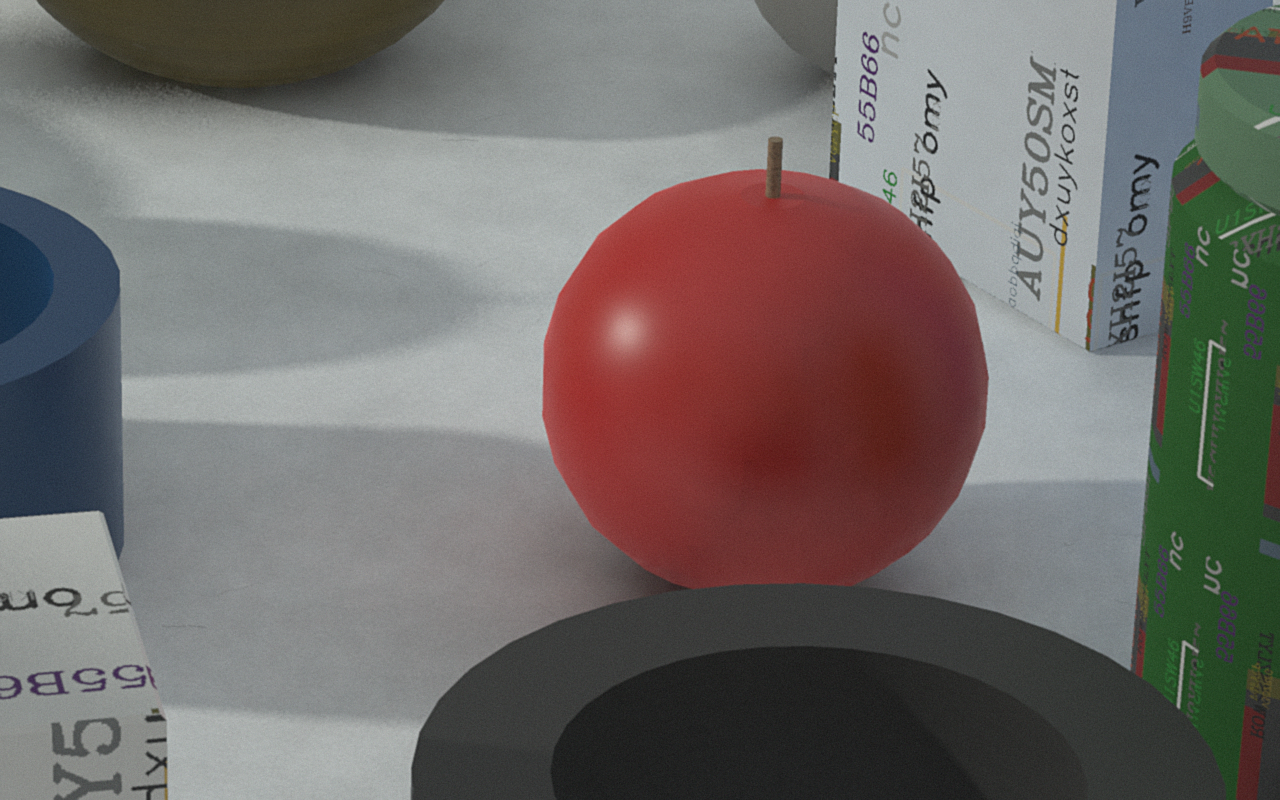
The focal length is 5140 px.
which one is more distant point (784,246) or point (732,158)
Point (732,158).

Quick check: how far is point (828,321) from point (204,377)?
Approximately 15.6 cm.

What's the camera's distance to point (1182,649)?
Approximately 78.9 cm.

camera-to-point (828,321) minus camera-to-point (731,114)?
Approximately -22.8 cm.

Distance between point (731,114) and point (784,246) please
Approximately 22.4 cm.

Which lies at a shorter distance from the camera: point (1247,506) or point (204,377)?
Point (1247,506).

